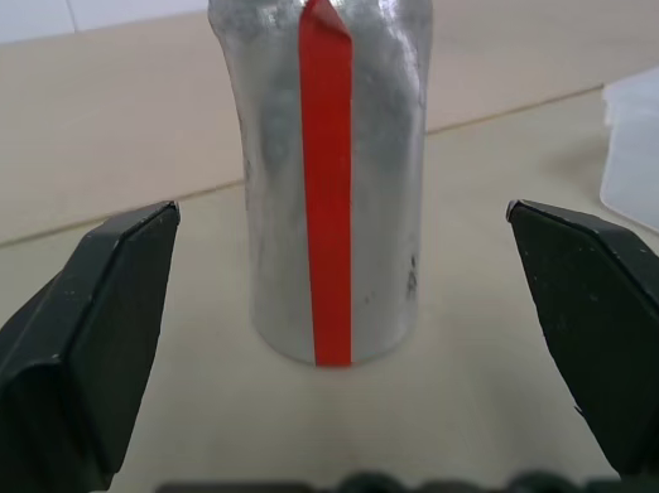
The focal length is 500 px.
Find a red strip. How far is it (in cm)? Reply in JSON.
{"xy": [326, 44], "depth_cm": 9.7}
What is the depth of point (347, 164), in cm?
11.1
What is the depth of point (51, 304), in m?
0.063
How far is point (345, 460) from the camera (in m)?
0.124
